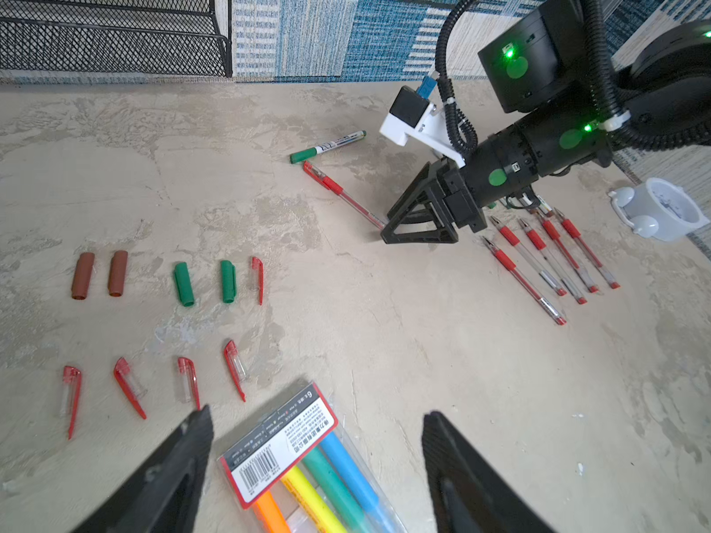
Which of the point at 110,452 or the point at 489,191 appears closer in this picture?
the point at 110,452

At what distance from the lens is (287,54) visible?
19.01 inches

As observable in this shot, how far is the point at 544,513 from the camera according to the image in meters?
0.308

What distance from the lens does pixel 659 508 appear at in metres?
0.352

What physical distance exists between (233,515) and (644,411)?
464 millimetres

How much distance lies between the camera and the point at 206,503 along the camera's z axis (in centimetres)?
21.8

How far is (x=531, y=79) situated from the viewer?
0.865 feet

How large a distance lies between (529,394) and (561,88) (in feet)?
0.934

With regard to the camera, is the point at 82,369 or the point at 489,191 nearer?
the point at 82,369

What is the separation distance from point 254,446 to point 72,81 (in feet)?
1.610

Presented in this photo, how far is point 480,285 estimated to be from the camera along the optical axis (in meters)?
0.413

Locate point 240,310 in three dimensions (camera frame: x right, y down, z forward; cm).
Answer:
(-11.9, 4.2, 29.2)

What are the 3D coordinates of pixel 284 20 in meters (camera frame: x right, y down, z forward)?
(-0.112, -0.358, 0.442)

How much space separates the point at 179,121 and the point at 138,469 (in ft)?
1.426

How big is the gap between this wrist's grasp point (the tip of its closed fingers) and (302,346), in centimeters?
20.9

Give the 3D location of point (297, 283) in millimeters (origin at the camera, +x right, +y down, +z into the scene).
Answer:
(-67, 17, 327)

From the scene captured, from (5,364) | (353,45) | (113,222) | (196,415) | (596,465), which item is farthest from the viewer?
(353,45)

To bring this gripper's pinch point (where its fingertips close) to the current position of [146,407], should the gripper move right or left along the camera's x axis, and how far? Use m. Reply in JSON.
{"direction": "left", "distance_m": 0.160}

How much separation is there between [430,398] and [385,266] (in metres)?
0.144

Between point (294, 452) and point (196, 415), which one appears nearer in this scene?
point (196, 415)

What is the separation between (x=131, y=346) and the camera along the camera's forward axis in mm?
245

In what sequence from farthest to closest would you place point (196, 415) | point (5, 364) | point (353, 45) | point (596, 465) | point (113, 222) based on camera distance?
1. point (353, 45)
2. point (596, 465)
3. point (113, 222)
4. point (5, 364)
5. point (196, 415)

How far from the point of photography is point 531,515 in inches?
2.69

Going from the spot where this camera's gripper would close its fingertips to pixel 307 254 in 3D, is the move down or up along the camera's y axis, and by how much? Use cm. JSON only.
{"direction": "up", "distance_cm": 6.2}

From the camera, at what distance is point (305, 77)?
0.529 meters

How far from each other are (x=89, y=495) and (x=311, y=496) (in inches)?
6.35

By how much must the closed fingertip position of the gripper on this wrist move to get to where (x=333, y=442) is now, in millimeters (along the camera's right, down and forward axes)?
(-7, 91, 162)
